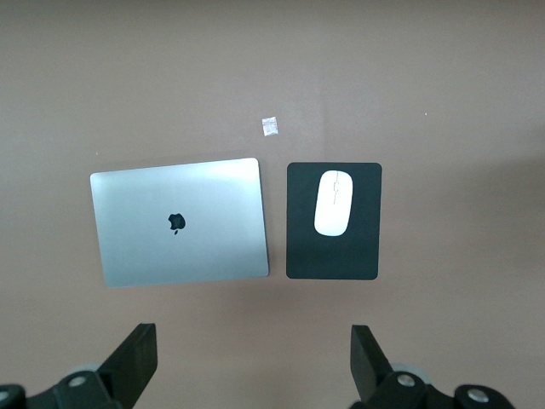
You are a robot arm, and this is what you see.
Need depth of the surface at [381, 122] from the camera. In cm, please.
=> 56.0
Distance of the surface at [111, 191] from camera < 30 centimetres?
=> No.
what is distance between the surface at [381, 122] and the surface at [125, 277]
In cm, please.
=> 53.3
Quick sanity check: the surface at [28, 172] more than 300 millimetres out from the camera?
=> Yes.
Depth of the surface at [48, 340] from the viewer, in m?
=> 0.633
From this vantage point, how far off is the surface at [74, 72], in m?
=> 0.576
